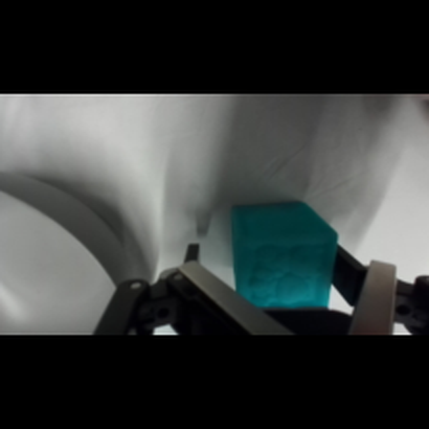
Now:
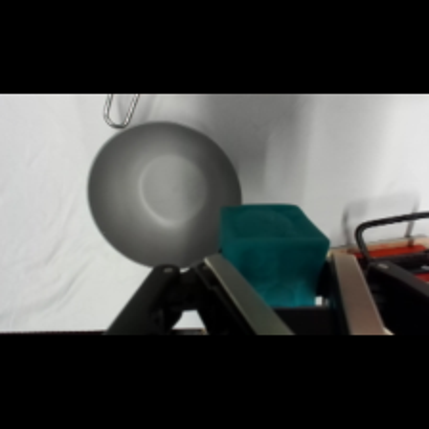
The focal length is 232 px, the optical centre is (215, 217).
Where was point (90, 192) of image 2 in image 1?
out of view
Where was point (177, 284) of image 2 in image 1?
on the gripper
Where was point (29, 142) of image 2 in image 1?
out of view
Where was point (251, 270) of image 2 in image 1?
moved
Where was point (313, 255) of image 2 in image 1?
on the gripper
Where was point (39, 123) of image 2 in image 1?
out of view
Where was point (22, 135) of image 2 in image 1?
out of view
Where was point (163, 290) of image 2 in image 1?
on the gripper
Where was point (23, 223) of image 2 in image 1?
out of view
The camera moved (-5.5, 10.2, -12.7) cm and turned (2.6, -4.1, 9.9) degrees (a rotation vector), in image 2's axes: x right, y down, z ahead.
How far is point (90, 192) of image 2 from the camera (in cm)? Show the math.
Match in image 1: out of view, so can't triangulate
Depth ≈ 25.9 cm
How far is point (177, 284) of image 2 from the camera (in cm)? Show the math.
Match in image 1: it moves with the camera, so can't triangulate
Depth ≈ 10.7 cm
